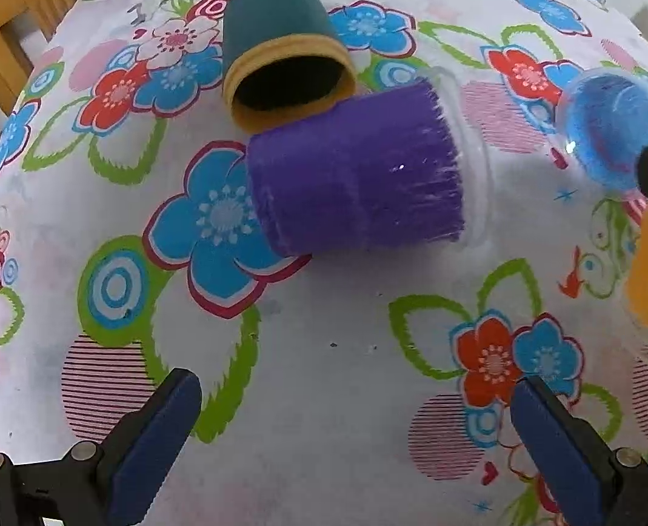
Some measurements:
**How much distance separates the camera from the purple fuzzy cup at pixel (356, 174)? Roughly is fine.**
118 mm.

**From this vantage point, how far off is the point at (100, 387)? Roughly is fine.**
148 mm.

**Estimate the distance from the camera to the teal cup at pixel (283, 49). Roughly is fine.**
147 mm.

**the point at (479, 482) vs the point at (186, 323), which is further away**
The point at (186, 323).

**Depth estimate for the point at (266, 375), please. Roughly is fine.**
150 mm.

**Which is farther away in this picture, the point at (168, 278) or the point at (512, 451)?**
The point at (168, 278).

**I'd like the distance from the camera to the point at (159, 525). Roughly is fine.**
124 mm.

